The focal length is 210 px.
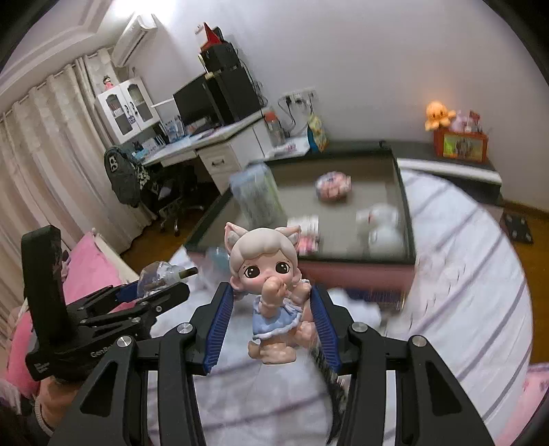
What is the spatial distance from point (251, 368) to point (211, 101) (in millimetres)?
1421

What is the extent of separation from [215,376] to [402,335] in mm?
187

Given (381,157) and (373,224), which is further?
(381,157)

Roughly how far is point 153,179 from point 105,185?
830mm

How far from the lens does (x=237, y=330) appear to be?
21.5cm

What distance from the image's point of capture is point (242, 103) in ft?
3.866

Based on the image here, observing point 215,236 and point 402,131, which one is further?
point 402,131

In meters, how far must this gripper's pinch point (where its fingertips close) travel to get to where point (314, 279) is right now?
0.088

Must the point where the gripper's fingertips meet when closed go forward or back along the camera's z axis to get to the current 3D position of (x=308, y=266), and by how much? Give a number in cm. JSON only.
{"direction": "forward", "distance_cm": 6.4}

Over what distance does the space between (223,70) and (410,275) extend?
1.419 metres

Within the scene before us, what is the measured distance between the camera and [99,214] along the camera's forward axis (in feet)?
5.916

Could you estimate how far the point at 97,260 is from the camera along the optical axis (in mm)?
864

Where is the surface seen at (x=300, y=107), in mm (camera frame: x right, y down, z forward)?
(200, -863, 1231)

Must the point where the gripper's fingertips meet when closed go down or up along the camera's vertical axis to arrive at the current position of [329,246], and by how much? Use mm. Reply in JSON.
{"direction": "up", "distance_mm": 23}

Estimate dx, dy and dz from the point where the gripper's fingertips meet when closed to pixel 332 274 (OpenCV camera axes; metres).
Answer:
(0.057, 0.000, 0.061)

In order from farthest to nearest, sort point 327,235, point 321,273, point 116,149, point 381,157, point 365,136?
1. point 116,149
2. point 365,136
3. point 381,157
4. point 327,235
5. point 321,273

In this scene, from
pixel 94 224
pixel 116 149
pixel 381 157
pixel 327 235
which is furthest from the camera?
pixel 94 224

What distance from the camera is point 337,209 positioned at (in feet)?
0.987

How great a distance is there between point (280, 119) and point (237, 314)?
1475 millimetres

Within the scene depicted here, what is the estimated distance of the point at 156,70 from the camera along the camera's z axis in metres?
1.450

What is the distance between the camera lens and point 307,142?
1.290 meters

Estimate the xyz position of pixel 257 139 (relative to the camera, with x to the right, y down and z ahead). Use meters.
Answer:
(-0.082, -0.631, 1.289)

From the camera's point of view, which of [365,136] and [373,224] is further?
[365,136]

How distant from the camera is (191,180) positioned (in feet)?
6.161

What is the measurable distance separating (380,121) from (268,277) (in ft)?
4.475

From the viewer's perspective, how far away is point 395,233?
7.06 inches

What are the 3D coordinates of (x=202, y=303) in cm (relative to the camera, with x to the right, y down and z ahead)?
(-8.9, 8.9, 26.0)
